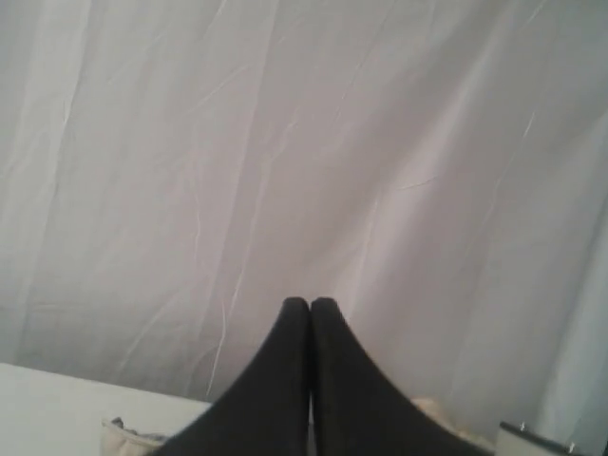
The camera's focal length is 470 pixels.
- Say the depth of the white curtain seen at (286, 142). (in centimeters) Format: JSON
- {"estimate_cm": 76.0}
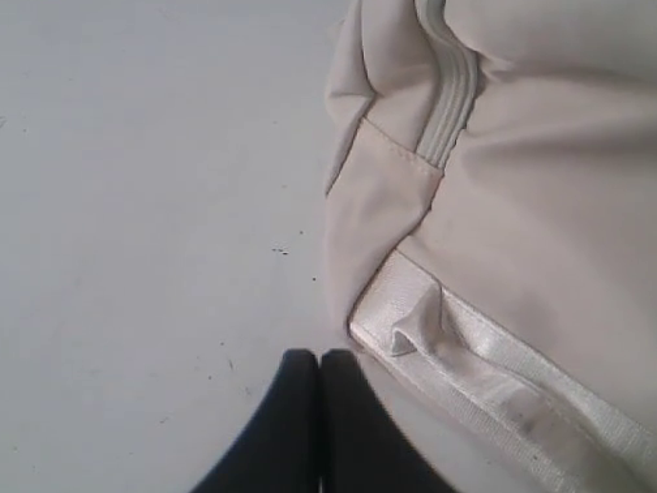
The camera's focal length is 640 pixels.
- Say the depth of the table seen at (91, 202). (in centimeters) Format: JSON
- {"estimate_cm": 38.5}
